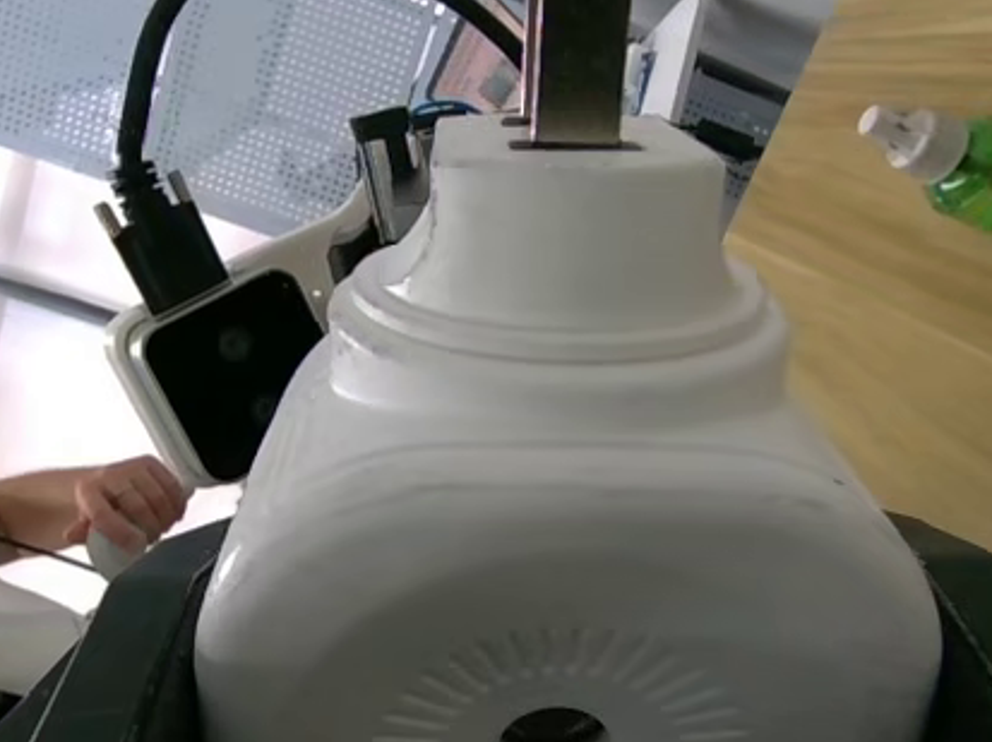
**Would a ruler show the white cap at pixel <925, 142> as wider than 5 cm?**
no

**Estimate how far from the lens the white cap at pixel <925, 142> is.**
The camera is 40.7 cm from the white cap at pixel <925, 142>.

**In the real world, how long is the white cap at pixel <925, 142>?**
Around 4.4 cm long.

